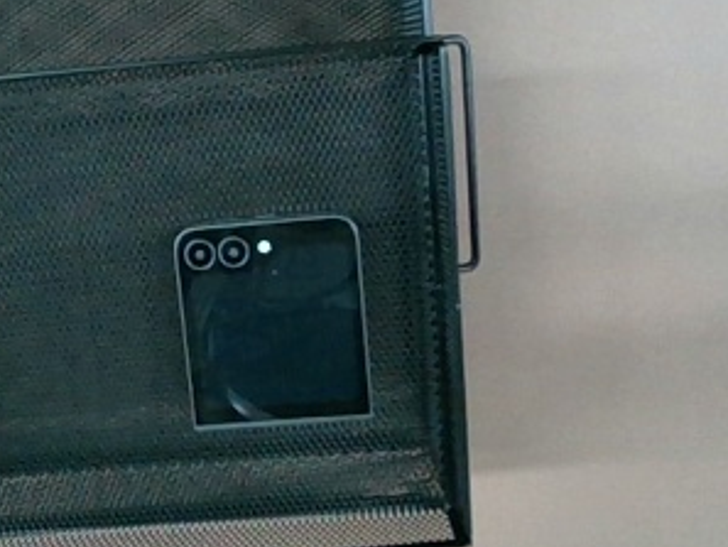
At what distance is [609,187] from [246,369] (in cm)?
23.8

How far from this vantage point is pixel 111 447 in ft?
1.66

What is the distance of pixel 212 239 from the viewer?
0.37 m

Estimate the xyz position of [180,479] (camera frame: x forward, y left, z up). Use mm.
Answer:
(446, 88, -98)

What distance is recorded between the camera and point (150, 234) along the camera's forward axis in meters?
0.48

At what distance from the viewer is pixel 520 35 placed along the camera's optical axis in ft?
1.62

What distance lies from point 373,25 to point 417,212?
5.38 inches

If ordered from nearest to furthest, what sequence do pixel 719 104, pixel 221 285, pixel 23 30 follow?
pixel 221 285, pixel 23 30, pixel 719 104

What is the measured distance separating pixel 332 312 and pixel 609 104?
21.7 centimetres

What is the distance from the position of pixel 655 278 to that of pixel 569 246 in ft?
0.16

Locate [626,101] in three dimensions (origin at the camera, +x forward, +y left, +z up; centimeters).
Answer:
(50.6, -13.4, 8.9)

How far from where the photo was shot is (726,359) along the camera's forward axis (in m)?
0.54

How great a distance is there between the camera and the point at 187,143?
0.47m

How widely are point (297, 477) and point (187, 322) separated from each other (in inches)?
4.29

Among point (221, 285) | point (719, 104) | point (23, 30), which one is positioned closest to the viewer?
point (221, 285)

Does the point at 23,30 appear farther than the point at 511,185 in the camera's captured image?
No

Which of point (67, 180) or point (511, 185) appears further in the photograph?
point (511, 185)

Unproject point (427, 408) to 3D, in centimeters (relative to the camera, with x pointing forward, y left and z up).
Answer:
(43.8, -2.8, -6.1)

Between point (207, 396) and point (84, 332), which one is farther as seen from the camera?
point (84, 332)

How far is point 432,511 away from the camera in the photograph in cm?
40.5

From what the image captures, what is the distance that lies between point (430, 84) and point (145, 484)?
231mm

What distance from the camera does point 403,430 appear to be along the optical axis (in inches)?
18.41

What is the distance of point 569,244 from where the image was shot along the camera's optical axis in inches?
20.51
